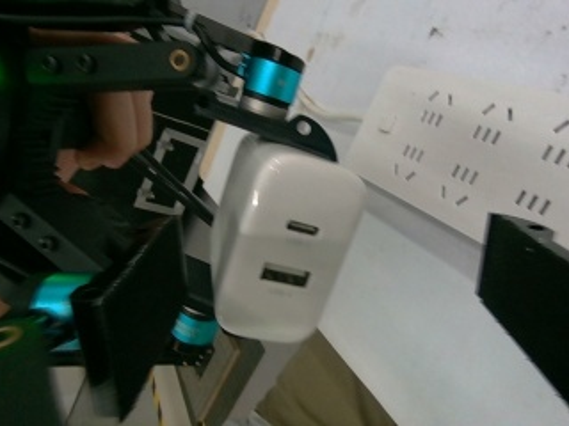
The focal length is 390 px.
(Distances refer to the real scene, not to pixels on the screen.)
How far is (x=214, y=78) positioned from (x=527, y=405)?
0.22 m

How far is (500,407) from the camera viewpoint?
20.4cm

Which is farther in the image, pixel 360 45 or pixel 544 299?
pixel 360 45

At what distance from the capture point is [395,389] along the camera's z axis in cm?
25.6

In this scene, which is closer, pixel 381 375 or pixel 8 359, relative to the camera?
pixel 8 359

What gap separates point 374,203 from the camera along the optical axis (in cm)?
31.1

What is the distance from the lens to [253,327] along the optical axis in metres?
0.09

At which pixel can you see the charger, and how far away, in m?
[288,235], 0.078 m

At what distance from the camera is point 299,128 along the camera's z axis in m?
0.09

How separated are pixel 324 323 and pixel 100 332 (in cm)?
26.6

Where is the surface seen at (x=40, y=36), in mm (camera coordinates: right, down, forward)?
(-64, -47, 102)

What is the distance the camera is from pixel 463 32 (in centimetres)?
27.9

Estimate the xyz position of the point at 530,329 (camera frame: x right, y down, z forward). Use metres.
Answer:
(0.063, 0.030, 0.097)

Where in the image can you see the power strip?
(518, 160)

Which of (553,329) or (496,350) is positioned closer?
(553,329)

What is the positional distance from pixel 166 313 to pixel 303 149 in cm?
5.6

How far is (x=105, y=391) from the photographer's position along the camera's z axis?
0.08 metres

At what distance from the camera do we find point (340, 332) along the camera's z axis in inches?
12.09

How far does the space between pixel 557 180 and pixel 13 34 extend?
22.0 cm
